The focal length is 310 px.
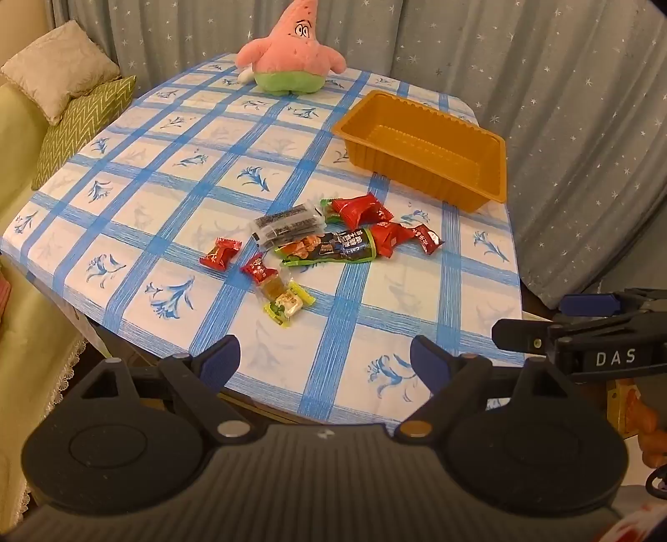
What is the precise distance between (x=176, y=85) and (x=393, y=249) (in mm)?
686

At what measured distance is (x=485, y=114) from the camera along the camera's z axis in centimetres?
82.6

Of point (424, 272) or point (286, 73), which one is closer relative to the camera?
point (424, 272)

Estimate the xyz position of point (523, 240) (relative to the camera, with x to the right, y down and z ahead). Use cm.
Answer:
(84.1, -9.8, 112.7)

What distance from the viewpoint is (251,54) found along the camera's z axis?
52.0 centimetres

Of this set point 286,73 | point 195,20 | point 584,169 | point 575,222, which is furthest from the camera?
point 575,222

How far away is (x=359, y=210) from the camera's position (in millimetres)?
373

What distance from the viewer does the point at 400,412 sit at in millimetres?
261

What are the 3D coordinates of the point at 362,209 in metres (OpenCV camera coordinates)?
(0.045, -0.066, 0.373)

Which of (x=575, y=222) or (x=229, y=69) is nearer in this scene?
(x=229, y=69)

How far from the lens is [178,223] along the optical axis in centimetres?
37.1

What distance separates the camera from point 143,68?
96.4cm

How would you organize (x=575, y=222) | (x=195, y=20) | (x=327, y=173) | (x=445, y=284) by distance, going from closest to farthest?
(x=445, y=284) → (x=327, y=173) → (x=195, y=20) → (x=575, y=222)

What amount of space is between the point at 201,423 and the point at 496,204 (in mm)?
541

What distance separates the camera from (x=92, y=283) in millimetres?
300

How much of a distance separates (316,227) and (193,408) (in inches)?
12.54

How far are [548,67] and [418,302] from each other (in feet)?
3.02

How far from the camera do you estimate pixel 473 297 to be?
349 millimetres

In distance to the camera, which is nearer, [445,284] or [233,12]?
[445,284]

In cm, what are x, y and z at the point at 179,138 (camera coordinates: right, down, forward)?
(-26.5, -22.8, 48.8)

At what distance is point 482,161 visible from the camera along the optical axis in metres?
0.52

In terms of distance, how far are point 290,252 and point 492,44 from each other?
0.86 meters

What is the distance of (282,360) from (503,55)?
95.9 centimetres
